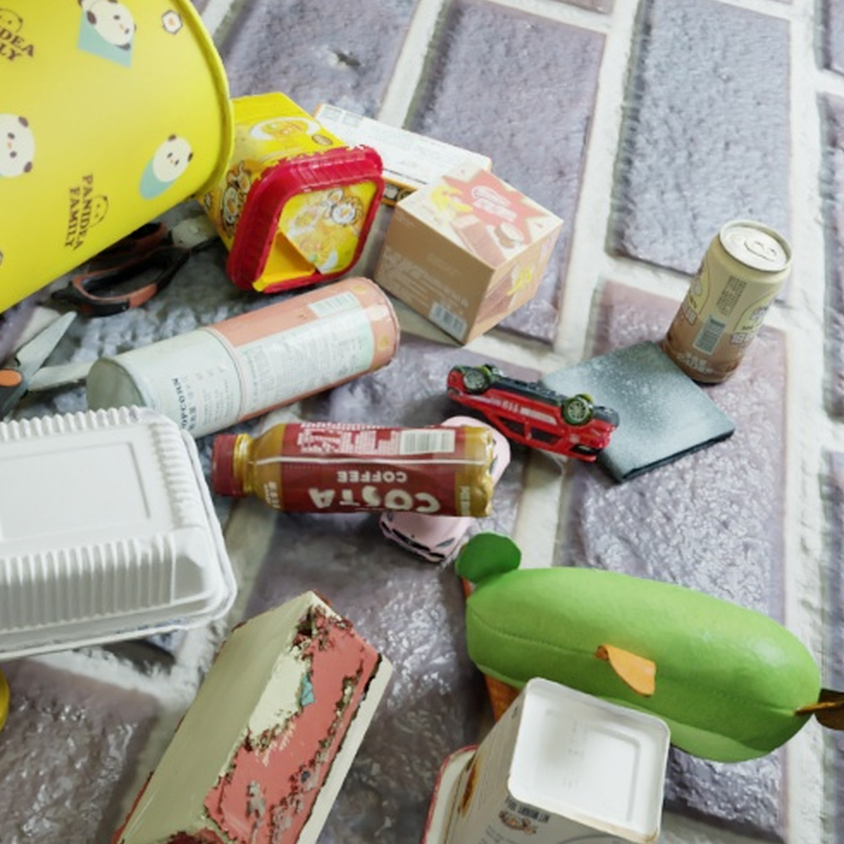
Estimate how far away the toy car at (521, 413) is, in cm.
108.4
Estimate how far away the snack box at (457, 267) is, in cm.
117.9
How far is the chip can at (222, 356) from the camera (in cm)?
104.7
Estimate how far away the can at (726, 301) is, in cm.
115.5
